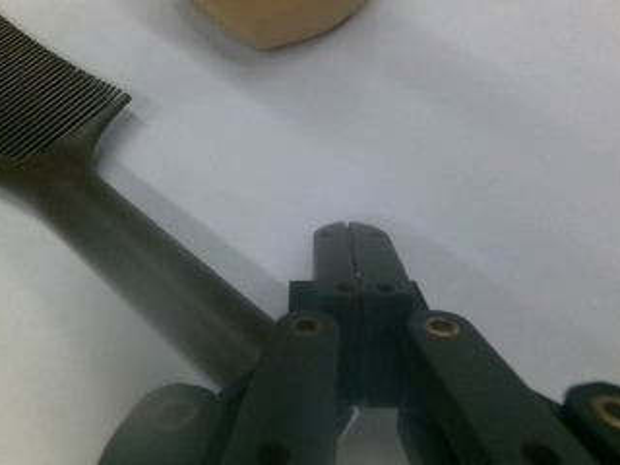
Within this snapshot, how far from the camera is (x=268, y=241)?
0.392ft

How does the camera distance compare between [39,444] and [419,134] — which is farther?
[419,134]

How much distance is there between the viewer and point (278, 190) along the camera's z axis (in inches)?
4.94

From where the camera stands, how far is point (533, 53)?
0.14 metres

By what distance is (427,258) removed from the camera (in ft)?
0.37

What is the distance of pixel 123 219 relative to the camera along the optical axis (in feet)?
0.33

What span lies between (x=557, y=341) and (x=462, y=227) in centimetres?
3.6

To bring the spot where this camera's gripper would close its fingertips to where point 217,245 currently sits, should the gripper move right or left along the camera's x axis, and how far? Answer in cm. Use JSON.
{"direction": "left", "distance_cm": 3.5}

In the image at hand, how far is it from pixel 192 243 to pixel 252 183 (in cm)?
2.5

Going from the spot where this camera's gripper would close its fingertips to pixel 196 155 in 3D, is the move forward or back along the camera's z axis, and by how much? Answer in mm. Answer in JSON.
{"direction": "forward", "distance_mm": 21}

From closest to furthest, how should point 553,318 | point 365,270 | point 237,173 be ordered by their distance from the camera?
point 365,270 < point 553,318 < point 237,173

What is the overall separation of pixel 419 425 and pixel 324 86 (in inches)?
4.26

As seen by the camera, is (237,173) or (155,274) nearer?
(155,274)

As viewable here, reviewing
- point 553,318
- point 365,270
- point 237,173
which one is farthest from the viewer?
point 237,173

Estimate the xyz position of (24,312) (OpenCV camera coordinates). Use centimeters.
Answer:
(-8.0, 2.3, 11.6)

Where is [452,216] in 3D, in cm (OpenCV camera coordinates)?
(4.0, -0.5, 11.8)

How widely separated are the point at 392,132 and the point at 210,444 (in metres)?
0.10

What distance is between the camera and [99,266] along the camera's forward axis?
3.81 inches

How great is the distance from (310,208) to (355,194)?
14mm

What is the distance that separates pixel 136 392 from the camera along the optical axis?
0.324 ft

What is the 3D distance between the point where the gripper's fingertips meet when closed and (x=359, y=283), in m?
0.03

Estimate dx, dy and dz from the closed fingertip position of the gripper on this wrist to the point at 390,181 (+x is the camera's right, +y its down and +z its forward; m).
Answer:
(0.015, -0.024, 0.012)

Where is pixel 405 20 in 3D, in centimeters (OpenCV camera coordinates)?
(3.4, -7.5, 14.9)

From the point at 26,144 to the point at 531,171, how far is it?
0.478 ft

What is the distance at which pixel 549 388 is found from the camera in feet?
0.32

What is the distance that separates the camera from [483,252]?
113mm
